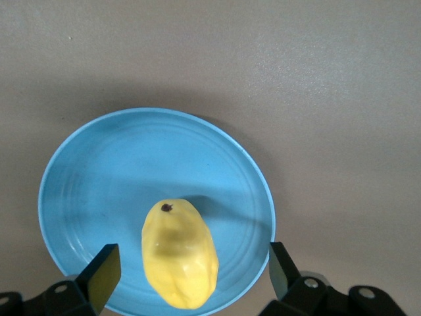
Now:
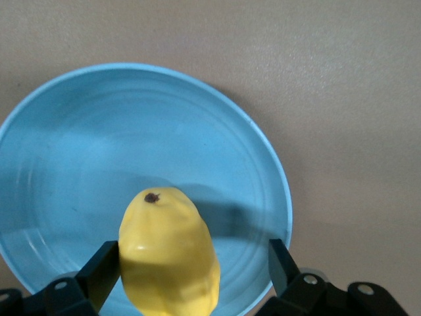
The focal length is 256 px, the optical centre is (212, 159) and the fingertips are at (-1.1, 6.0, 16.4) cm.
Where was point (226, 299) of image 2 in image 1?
[225, 286]
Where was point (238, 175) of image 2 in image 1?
[233, 187]
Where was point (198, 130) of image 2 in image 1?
[202, 153]
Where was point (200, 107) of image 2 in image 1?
[205, 136]
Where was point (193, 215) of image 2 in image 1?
[197, 221]
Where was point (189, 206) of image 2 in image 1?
[195, 214]
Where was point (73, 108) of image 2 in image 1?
[106, 137]
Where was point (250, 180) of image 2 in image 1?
[244, 191]
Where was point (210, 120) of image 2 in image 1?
[212, 146]
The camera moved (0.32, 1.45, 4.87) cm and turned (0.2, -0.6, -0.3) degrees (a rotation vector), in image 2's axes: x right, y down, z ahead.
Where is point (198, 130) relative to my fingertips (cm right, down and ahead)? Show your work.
Match in image 1: (202, 153)
Lens distortion: small
With the camera's turn undone = (202, 153) rotated by (-0.2, 0.6, 0.3) degrees = (205, 154)
Parallax in y = 154 - 130 = 24 px
Pixels from centre = 154 - 159 = -5 px
Depth = (focal length * move down - pixels from centre * move ahead) / parallax = (256 * 1.45 - (-5) * 4.87) / 24 = (371.2 - (-24.35)) / 24 = 395.55 / 24 = 16.5 cm
Right of the camera = (x - centre x) * depth / focal length = (198 - 212) * 16.5 / 256 = -0.9 cm
Down from the camera = (y - centre y) * depth / focal length = (130 - 159) * 16.5 / 256 = -1.9 cm
Offset = (right, down, depth) - fingertips = (-0.9, -1.9, 16.5) - (-1.1, 6.0, 16.4) = (0.2, -7.9, 0.1) cm
Between the fingers? no
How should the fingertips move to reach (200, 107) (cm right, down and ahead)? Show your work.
Match in image 1: (205, 136)
Lens distortion: small
With the camera's turn undone = (205, 136) rotated by (-0.2, 0.6, 0.3) degrees = (208, 137)
Parallax in y = 137 - 107 = 30 px
Pixels from centre = 137 - 159 = -22 px
Depth = (focal length * move down - pixels from centre * move ahead) / parallax = (256 * 1.45 - (-22) * 4.87) / 30 = (371.2 - (-107.14)) / 30 = 478.34 / 30 = 15.9 cm
Right of the camera = (x - centre x) * depth / focal length = (200 - 212) * 15.9 / 256 = -0.7 cm
Down from the camera = (y - centre y) * depth / focal length = (107 - 159) * 15.9 / 256 = -3.2 cm
Offset = (right, down, depth) - fingertips = (-0.7, -3.2, 15.9) - (-1.1, 6.0, 16.4) = (0.4, -9.2, -0.5) cm
Between the fingers? no
